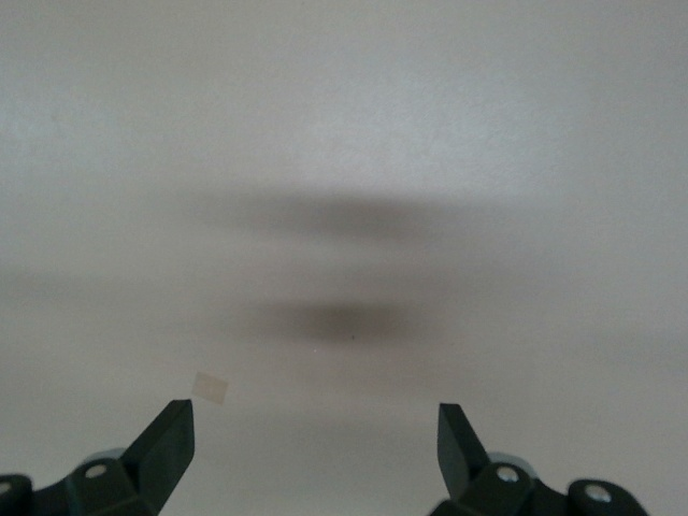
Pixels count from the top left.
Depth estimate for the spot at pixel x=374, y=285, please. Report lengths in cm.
around 33.4 cm
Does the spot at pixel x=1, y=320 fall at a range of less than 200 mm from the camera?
no
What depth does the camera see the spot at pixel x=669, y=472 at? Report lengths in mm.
around 341 mm
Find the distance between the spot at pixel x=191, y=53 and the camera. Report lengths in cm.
around 31.2 cm
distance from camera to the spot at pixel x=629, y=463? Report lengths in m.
around 0.342 m
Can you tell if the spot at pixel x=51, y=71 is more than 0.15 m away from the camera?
yes
